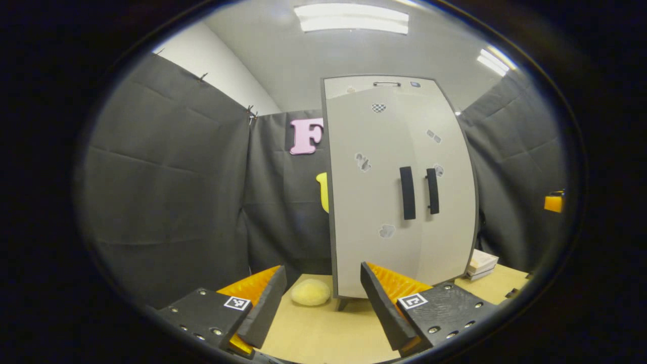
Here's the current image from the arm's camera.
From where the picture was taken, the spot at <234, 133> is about 41.0 in away.
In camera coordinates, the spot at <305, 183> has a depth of 42.0 in.
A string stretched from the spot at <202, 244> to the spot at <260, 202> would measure 20.2 in.
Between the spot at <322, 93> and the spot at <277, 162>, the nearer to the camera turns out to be the spot at <322, 93>.
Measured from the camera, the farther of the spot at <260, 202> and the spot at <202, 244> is the spot at <260, 202>.
